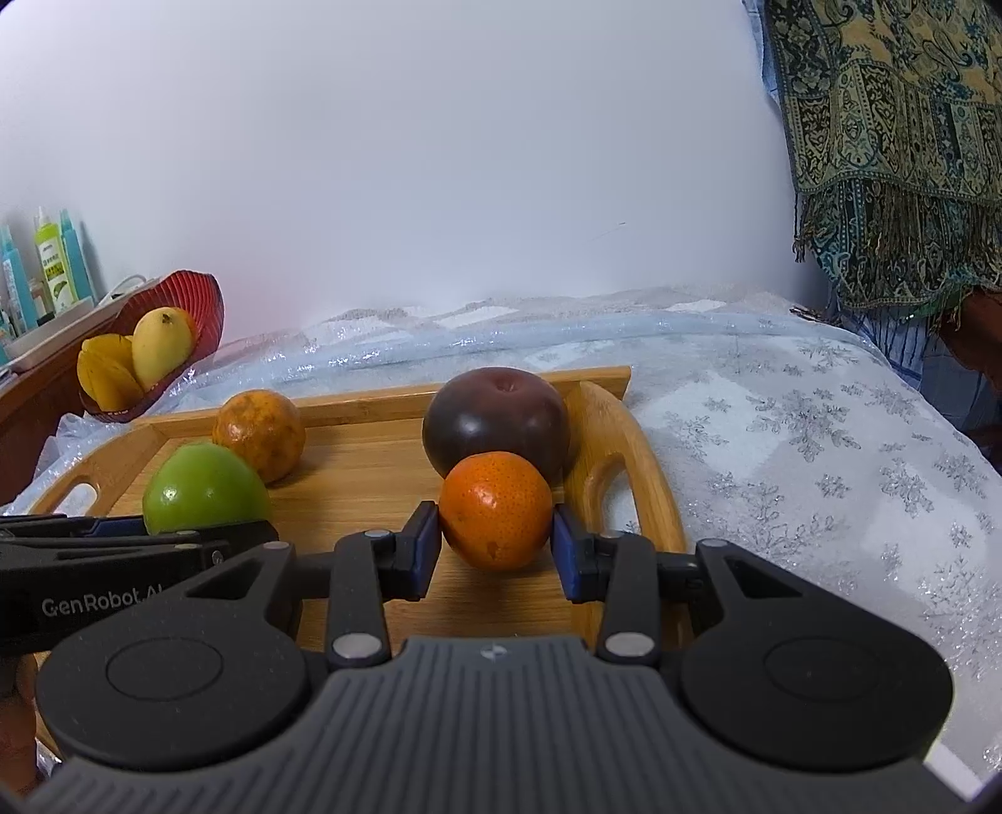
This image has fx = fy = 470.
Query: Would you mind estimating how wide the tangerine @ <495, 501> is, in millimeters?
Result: I'd put it at 33 mm.
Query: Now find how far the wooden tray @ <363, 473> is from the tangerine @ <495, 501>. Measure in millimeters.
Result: Straight line: 127 mm.
